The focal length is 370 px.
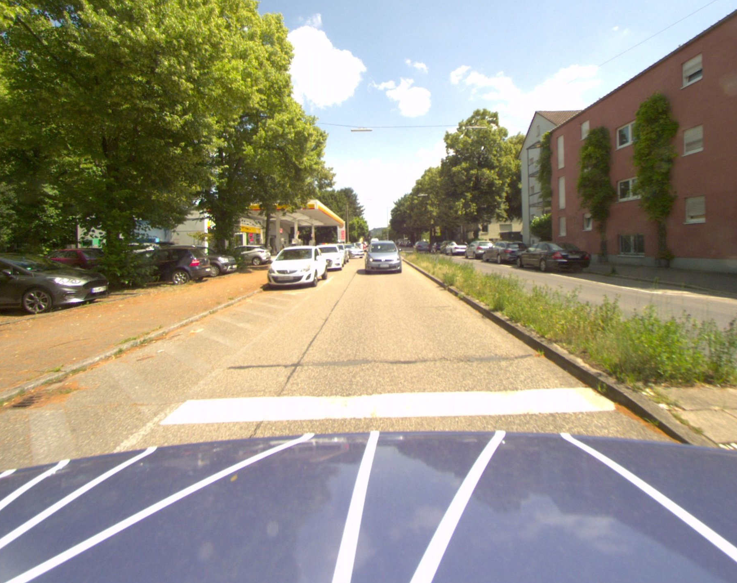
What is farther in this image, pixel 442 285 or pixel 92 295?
pixel 442 285

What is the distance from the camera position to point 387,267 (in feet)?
57.7

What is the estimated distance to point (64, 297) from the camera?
29.3 ft

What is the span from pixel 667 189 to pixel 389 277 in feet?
41.3

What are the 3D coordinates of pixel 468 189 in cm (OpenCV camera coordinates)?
(1110, -1131, 3976)

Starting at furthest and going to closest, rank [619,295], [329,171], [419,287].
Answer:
[329,171], [419,287], [619,295]

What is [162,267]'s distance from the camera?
45.4ft

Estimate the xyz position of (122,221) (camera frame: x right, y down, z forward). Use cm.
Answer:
(-784, -225, 1181)

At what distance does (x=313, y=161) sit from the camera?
19.9 metres

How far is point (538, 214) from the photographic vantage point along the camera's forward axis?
34.2m

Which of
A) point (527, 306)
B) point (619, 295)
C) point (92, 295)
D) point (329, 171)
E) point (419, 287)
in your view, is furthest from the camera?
point (329, 171)

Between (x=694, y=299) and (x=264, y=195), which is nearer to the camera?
(x=694, y=299)

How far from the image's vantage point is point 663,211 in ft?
50.8

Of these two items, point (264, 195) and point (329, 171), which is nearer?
point (264, 195)

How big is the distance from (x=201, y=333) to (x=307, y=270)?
5.73 m

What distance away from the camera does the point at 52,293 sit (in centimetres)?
877

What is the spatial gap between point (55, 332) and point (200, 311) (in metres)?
2.80

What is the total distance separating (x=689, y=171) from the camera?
14313mm

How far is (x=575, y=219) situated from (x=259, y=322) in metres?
22.2

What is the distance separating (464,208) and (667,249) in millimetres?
24802

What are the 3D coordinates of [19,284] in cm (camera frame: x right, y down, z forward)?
(-804, -19, 876)

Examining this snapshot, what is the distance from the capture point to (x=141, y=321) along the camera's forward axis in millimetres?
8373

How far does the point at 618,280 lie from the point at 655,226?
4.46 m
